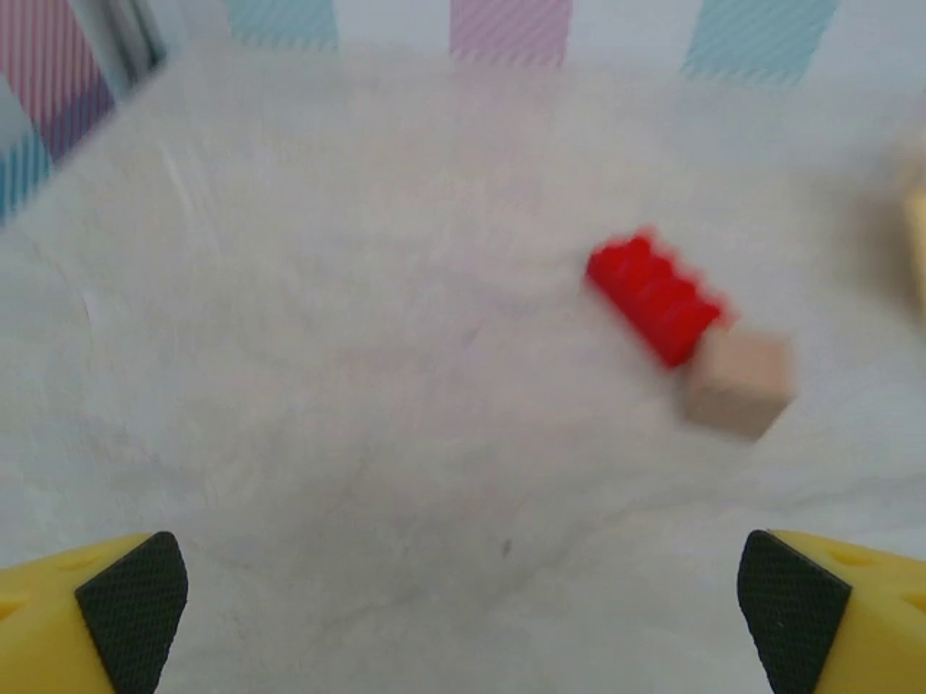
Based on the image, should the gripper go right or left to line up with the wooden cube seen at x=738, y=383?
right

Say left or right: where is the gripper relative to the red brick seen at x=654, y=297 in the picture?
left

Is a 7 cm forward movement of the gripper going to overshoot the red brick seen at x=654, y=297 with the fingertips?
no

